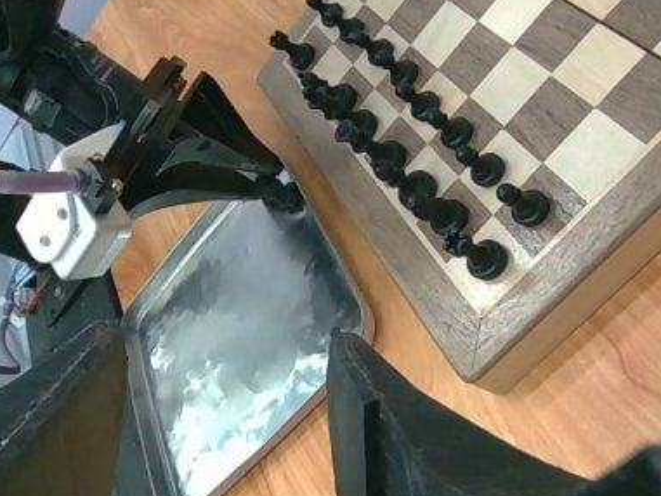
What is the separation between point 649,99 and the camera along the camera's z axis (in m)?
0.302

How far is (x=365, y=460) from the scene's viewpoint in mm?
102

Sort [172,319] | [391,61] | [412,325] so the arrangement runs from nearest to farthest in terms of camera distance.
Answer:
[412,325] → [391,61] → [172,319]

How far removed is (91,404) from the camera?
0.119m

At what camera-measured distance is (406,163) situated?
0.383 m

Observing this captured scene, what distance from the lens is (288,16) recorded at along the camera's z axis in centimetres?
56.0

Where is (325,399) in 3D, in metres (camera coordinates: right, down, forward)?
(-0.004, 0.080, 0.396)

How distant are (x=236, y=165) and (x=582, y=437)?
0.251 meters

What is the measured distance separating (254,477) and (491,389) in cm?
15.8

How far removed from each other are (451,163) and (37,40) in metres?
0.220

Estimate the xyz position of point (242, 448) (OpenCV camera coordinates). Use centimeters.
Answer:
(-5.2, 11.5, 42.4)

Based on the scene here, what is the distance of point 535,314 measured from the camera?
0.304 m

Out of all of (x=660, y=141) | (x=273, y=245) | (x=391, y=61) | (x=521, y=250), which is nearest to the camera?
(x=660, y=141)

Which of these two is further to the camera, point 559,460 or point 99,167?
point 99,167

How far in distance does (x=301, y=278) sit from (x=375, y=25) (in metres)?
0.154

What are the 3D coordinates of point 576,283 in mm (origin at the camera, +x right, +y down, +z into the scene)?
(94, 14, 298)

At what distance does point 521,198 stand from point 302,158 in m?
0.194

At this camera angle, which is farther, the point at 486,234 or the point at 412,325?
the point at 412,325

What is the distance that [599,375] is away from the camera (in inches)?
11.98

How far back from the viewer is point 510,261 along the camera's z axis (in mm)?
320

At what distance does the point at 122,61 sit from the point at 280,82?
0.336m

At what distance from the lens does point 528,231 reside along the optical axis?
0.320m

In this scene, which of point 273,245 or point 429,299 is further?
point 273,245
